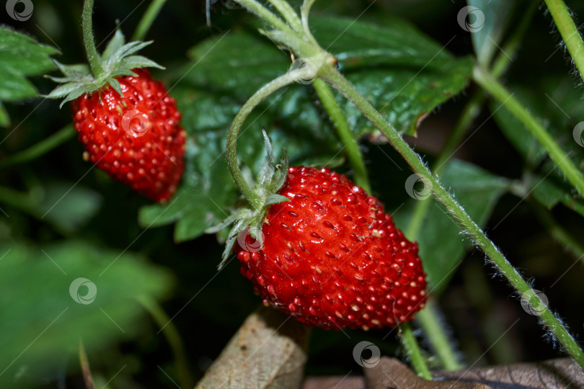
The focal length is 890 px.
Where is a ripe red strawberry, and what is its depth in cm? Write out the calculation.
Location: (334, 256)
Opposite edges: (264, 217), (422, 307)
Span in the image = sqrt((422 - 264)^2 + (307 - 217)^2) = 182 px
Actual span: about 1.6 cm
Distance = focal length * actual span / span in the image = 890 * 1.6 / 182 = 7.8 cm
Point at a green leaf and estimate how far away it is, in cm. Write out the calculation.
Location: (294, 109)
Opposite edges: (138, 216), (467, 57)
Span in the image = sqrt((467 - 138)^2 + (216 - 57)^2) = 365 px
Actual span: about 4.1 cm
Distance = focal length * actual span / span in the image = 890 * 4.1 / 365 = 10.0 cm
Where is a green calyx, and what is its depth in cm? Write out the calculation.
Location: (258, 212)
Opposite edges: (220, 268), (284, 151)
Span in the image = sqrt((284 - 220)^2 + (268 - 151)^2) = 133 px
Actual span: about 1.2 cm
Distance = focal length * actual span / span in the image = 890 * 1.2 / 133 = 8.0 cm
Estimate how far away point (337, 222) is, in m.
0.080
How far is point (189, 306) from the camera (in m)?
0.113
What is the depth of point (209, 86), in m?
0.104
